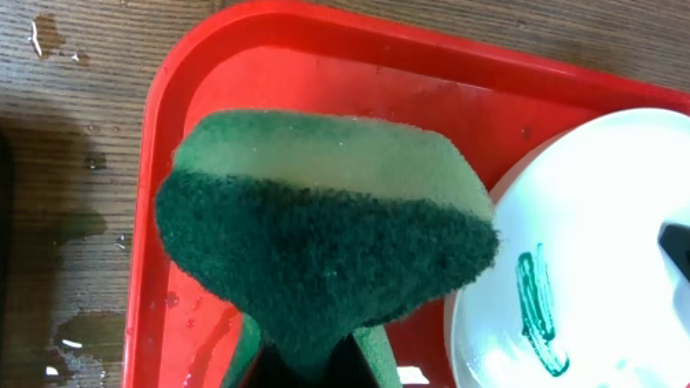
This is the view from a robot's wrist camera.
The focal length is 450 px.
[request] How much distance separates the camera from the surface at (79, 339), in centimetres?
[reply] around 16.9 cm
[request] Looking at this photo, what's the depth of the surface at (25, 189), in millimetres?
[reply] around 151 mm
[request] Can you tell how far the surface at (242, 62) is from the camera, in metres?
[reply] around 0.164 m
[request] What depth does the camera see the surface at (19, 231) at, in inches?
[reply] around 6.0 in
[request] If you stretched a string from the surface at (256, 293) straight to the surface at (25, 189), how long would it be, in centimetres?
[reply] around 13.0 cm
